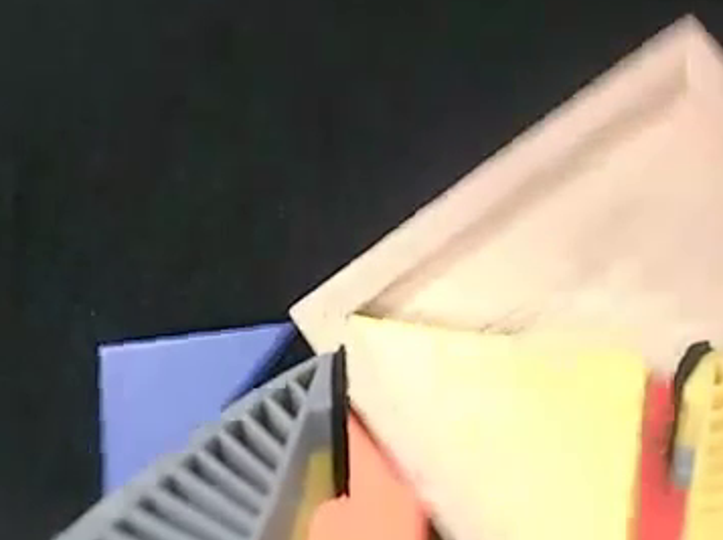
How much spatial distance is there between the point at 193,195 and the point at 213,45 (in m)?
0.043

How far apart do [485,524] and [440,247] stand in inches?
2.64

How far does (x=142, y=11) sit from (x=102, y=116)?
0.032 meters

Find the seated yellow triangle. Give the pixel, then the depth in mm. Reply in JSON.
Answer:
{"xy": [527, 439], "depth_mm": 218}

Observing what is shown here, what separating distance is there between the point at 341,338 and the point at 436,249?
0.032 meters

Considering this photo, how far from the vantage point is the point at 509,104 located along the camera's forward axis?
23.8cm

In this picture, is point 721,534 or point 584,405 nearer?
point 721,534

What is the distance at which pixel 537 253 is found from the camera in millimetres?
227

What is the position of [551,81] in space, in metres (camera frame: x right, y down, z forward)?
(0.050, -0.050, 0.237)

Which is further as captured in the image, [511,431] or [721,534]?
[511,431]

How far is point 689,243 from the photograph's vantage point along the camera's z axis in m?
0.223

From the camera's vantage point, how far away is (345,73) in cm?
24.5

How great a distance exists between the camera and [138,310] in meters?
0.239

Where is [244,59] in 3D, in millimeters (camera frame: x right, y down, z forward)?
(-32, -58, 250)

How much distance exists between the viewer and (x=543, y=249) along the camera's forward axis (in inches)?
8.92

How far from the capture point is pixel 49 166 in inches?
9.86

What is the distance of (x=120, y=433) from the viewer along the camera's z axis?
0.230m
